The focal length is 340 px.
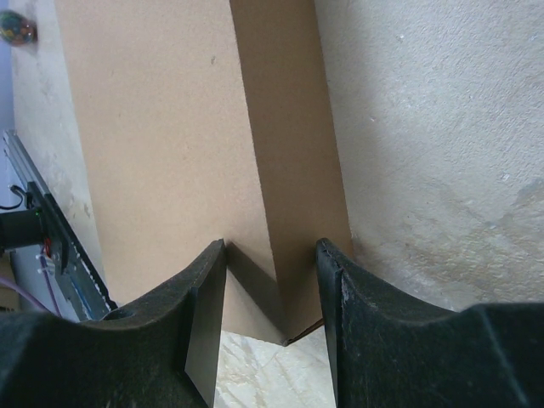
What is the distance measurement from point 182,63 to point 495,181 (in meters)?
0.140

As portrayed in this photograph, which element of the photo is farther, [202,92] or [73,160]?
[73,160]

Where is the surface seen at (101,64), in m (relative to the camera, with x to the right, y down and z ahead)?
(-0.108, -0.089, 0.203)

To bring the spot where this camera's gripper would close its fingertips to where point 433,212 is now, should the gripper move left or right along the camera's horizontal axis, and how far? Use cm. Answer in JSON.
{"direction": "right", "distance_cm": 6.9}

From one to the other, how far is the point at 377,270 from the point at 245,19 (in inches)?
5.07

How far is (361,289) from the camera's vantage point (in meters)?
0.087

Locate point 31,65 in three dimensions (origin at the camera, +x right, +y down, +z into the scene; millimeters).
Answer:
(-405, -234, 541)

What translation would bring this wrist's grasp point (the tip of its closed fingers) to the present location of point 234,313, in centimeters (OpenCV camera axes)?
(-1.8, 3.1, 0.1)

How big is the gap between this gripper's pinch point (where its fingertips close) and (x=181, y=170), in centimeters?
5.8

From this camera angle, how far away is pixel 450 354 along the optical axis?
0.039m

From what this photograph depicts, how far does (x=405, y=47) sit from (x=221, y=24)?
0.258ft

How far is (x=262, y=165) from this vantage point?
129 millimetres

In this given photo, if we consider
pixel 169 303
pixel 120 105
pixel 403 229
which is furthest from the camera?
pixel 120 105

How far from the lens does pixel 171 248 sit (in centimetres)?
18.0

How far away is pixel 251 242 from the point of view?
13.6 cm

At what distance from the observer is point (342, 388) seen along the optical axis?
0.092m

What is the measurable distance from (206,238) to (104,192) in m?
0.116

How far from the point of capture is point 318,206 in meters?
0.153

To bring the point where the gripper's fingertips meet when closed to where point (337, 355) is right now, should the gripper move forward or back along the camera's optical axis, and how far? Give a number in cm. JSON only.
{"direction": "back", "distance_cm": 5.4}

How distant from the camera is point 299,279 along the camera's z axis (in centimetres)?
13.7

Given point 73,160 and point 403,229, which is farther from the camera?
point 73,160

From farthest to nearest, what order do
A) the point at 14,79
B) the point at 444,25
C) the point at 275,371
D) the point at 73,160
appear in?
the point at 14,79, the point at 73,160, the point at 275,371, the point at 444,25

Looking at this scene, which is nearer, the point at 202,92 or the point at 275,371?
the point at 202,92

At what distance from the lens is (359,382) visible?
0.073 metres

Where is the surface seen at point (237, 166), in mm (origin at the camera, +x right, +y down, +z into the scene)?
(-16, -17, 134)

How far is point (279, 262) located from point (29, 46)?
62.8 cm

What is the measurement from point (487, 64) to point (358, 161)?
0.065 meters
